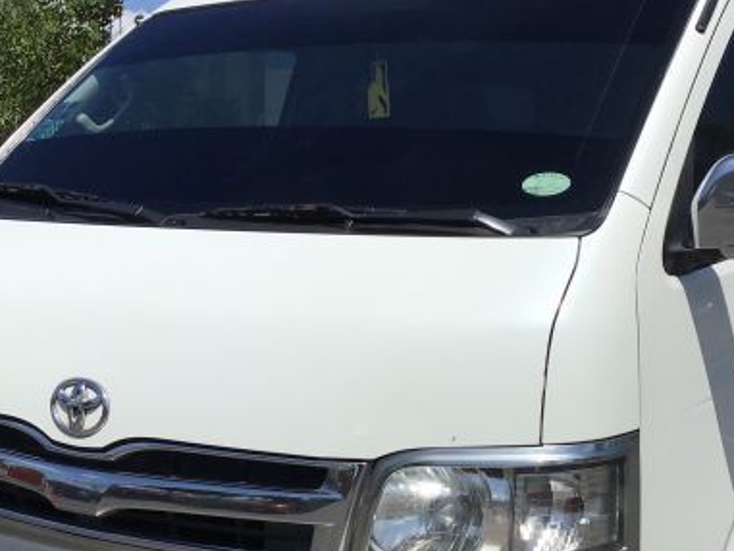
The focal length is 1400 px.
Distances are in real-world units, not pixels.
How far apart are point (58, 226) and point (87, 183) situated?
252 millimetres

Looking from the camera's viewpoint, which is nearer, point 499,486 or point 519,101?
point 499,486

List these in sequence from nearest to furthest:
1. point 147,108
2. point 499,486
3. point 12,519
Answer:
point 499,486, point 12,519, point 147,108

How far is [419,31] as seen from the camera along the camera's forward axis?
3.54 m

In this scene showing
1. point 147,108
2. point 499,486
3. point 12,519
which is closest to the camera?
point 499,486

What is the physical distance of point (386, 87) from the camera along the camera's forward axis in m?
3.44

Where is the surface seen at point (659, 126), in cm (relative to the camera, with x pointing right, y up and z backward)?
(62, 31, -296)

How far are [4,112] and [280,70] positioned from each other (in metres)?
13.2

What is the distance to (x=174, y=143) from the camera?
3.59 metres

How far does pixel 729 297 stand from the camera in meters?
3.01

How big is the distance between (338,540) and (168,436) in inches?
16.7

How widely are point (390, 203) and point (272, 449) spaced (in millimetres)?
657

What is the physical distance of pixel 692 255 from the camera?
9.46ft

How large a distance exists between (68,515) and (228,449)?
1.45ft

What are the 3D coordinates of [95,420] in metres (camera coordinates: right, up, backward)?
(-0.55, -0.30, -2.87)

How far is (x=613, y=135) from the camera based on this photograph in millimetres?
2972

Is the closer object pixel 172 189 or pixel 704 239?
pixel 704 239

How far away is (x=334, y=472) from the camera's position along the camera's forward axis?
2.61 metres

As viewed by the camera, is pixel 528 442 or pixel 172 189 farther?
pixel 172 189

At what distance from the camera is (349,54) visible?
3.61 metres

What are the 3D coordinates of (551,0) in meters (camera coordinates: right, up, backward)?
(0.45, 0.66, -3.40)

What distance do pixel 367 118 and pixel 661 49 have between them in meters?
0.71

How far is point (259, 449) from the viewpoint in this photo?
2.67m
